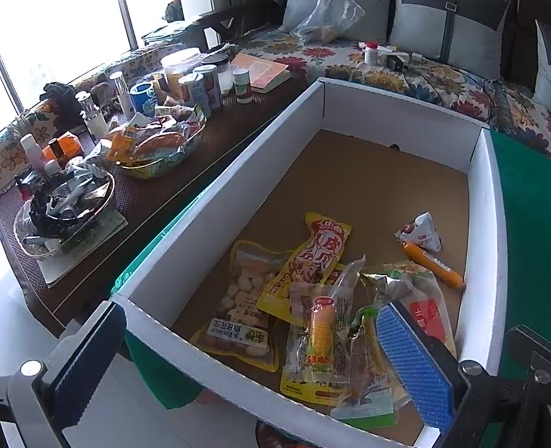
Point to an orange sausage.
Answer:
(432, 263)

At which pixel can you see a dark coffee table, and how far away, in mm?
[168,195], 550 mm

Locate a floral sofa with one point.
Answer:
(414, 74)

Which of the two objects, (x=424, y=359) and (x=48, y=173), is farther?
(x=48, y=173)

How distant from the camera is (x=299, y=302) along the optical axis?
0.911ft

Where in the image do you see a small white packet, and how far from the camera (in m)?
(421, 231), 0.345 m

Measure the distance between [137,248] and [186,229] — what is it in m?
0.29

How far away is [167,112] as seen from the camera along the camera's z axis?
63.3 cm

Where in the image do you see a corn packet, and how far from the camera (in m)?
(320, 332), 0.248 m

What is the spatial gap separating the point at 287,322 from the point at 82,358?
9.40 inches

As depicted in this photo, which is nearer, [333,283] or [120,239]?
[333,283]

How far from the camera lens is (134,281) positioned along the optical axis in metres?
0.24

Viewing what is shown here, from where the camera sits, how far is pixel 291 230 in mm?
388

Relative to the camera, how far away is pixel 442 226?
378 millimetres

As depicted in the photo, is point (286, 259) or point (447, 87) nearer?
point (286, 259)

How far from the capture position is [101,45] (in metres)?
2.03

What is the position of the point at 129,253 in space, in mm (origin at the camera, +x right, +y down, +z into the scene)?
(-267, 56, 497)

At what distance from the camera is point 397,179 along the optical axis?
1.459 ft

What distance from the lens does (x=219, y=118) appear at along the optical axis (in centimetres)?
73.7

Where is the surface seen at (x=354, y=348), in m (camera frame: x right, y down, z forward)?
(0.073, 0.113, 0.248)

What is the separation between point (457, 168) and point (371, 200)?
0.648ft

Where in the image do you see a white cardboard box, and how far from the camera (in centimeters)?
(482, 224), 31.0 centimeters

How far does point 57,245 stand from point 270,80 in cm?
72.4
